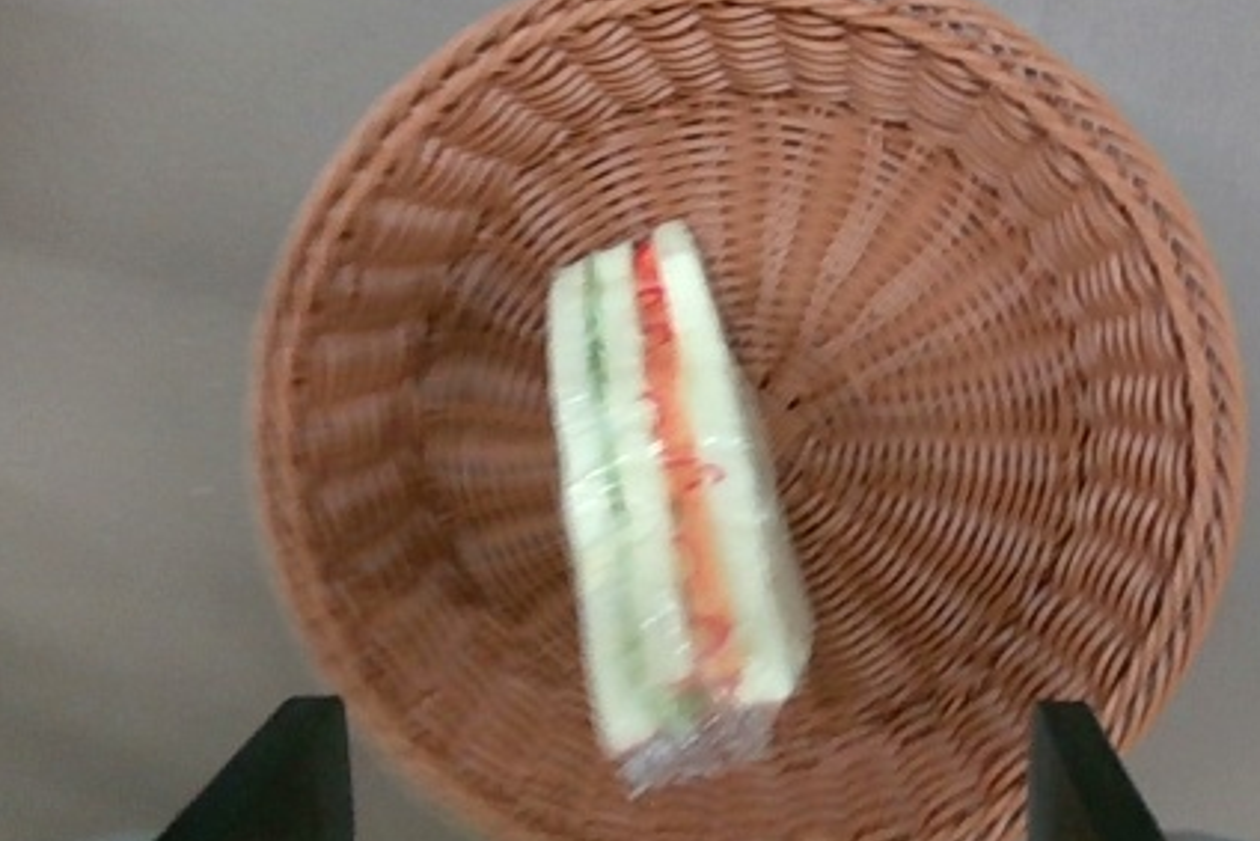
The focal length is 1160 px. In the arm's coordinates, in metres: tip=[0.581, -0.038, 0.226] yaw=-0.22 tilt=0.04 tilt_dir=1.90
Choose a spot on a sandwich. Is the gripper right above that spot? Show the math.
Sandwich: pixel (676, 497)
Going straight down, the gripper lands at: (745, 480)
Offset right in the image: about -0.018 m
Offset up in the image: about -0.003 m
Image right, in the arm's axes = (cos(yaw), sin(yaw)) = (cos(-0.22), sin(-0.22)) = (0.976, -0.218)
Image up, in the arm's axes = (-sin(yaw), cos(yaw)) = (0.218, 0.976)
Move = offset right * image right + offset up * image up = -0.018 * (0.976, -0.218) + (-0.003) * (0.218, 0.976) = (-0.018, 0.001) m
Target = tip + move = (0.581, -0.038) + (-0.018, 0.001) = (0.563, -0.037) m
Length of the move = sqrt((-0.018)^2 + 0.001^2) = 0.018 m
Lined up (within 0.02 m)? 0.018 < 0.02, so yes
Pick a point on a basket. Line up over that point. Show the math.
Basket: pixel (1014, 364)
Going straight down, the gripper lands at: (745, 480)
Offset right in the image: about 0.083 m
Offset up in the image: about 0.019 m
Image right, in the arm's axes = (cos(yaw), sin(yaw)) = (cos(-0.22), sin(-0.22)) = (0.976, -0.218)
Image up, in the arm's axes = (-sin(yaw), cos(yaw)) = (0.218, 0.976)
Move = offset right * image right + offset up * image up = 0.083 * (0.976, -0.218) + 0.019 * (0.218, 0.976) = (0.085, 0.000) m
Target = tip + move = (0.581, -0.038) + (0.085, 0.000) = (0.666, -0.038) m
Length of the move = sqrt(0.085^2 + 0.000^2) = 0.085 m
Lined up already (within 0.02 m)? 0.085 >= 0.02, so no
